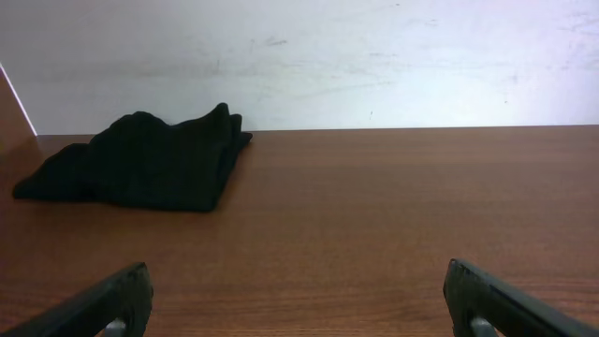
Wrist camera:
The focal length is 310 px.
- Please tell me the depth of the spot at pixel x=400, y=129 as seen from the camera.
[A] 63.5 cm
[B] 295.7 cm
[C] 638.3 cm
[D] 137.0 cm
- [A]
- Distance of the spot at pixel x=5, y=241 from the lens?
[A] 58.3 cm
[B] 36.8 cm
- [B]
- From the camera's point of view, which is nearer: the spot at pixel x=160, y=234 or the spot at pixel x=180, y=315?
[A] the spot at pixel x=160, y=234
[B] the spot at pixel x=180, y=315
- [B]
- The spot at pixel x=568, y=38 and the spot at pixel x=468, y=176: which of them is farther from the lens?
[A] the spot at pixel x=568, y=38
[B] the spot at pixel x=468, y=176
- [A]
